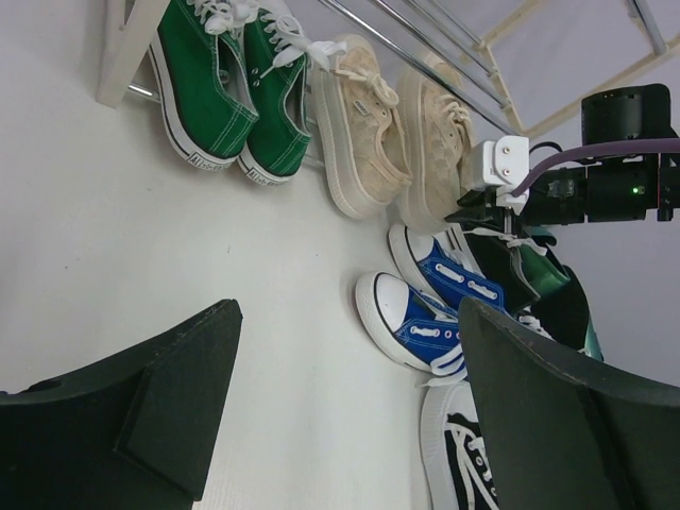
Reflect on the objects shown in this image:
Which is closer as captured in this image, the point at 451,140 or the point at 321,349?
the point at 321,349

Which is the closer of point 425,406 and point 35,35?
point 35,35

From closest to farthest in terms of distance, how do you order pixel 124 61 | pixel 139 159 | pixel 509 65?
pixel 124 61, pixel 139 159, pixel 509 65

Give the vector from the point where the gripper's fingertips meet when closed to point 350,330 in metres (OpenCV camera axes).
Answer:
(0.004, 0.064, 0.307)

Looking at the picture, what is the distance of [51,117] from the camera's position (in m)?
0.327

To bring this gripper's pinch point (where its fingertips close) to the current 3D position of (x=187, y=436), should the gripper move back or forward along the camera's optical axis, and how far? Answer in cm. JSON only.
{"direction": "back", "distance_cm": 4.7}

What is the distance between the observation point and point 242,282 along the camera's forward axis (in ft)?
1.271

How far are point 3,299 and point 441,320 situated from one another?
1.347ft

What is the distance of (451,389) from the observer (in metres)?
0.476

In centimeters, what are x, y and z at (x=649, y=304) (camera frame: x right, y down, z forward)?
(60.7, 9.7, 81.8)

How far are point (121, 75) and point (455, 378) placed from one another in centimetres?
45.3

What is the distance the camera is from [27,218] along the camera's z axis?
287mm

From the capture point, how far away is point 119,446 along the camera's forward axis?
72 millimetres

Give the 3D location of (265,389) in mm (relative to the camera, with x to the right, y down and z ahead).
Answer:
(-70, 116, 360)

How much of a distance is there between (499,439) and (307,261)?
358 mm

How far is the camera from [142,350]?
0.315ft

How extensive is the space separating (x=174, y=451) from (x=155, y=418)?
0.014 m

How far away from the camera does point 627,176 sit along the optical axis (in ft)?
1.215

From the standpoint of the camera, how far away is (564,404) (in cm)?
7.5

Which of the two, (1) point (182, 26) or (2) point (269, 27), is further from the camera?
(2) point (269, 27)

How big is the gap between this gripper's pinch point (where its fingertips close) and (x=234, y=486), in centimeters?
23.8

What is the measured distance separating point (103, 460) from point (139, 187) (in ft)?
1.082

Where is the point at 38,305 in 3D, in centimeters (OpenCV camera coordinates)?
(-20.3, 3.3, 27.2)

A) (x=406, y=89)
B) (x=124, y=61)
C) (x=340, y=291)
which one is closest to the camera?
(x=124, y=61)

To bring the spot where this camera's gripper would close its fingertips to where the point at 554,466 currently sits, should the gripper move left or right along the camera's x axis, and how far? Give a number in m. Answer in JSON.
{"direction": "right", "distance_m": 0.039}

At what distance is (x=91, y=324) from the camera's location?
289mm

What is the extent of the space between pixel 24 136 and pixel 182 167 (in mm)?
120
